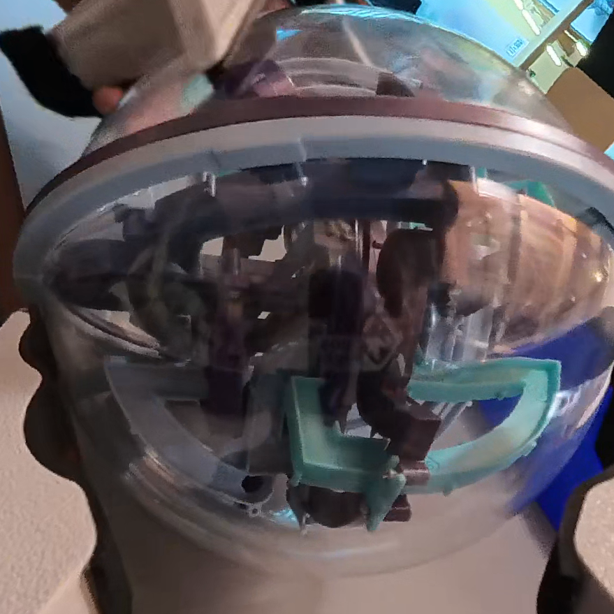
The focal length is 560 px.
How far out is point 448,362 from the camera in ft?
0.351

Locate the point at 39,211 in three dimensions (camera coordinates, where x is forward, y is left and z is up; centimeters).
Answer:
(11.0, 5.0, 1.7)

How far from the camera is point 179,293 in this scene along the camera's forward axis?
108 mm

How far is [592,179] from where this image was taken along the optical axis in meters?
0.098

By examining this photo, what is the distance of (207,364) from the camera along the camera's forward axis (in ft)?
0.369

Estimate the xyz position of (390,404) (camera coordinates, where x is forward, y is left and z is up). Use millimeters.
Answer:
(110, -17, -20)

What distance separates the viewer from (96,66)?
16.4 centimetres

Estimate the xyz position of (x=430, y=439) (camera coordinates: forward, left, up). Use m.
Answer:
(0.114, -0.026, -0.028)

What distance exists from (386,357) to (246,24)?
72 millimetres

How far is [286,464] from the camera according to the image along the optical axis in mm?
118

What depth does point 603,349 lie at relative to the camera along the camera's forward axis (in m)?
0.115

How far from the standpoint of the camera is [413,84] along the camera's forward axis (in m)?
0.104

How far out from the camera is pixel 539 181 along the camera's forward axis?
0.319 feet
